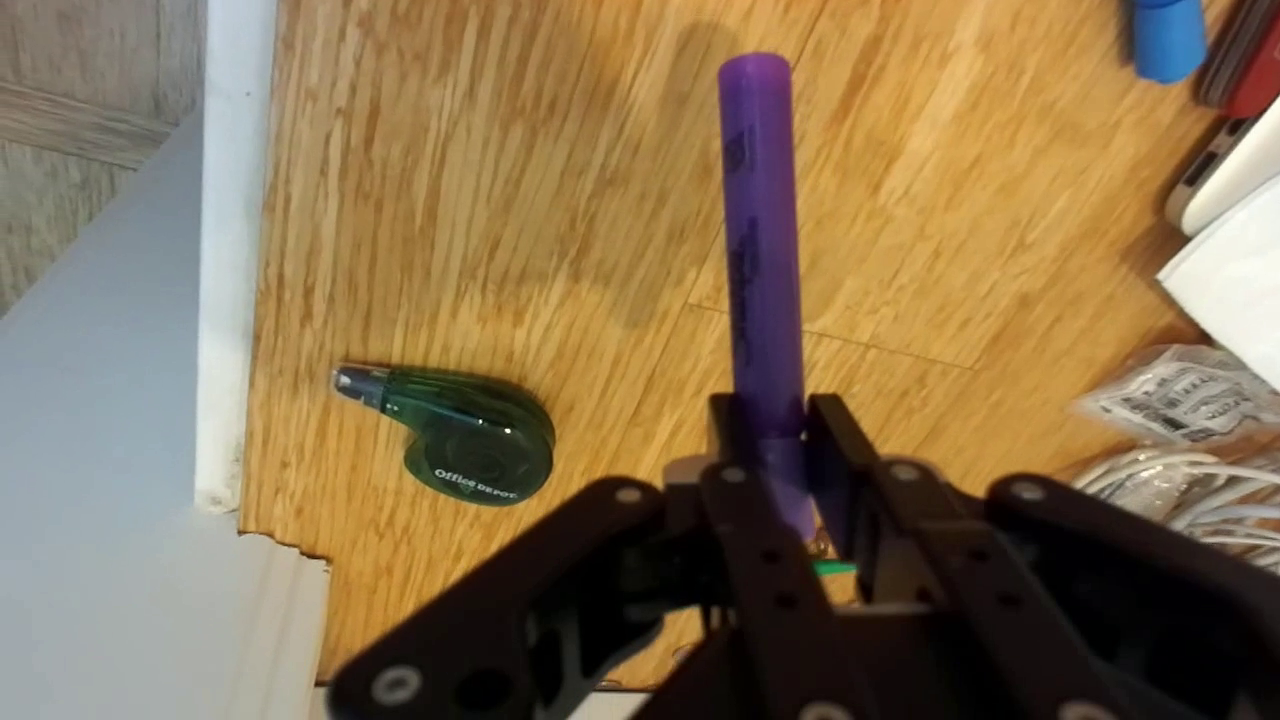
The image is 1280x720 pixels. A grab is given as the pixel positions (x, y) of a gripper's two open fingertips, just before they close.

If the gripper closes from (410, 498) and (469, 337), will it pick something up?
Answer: Yes

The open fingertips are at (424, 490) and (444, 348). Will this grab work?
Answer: Yes

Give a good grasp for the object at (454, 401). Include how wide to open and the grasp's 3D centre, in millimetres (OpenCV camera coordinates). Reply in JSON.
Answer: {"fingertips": [[440, 500], [506, 352]], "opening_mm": 78, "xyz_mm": [-66, 25, 279]}

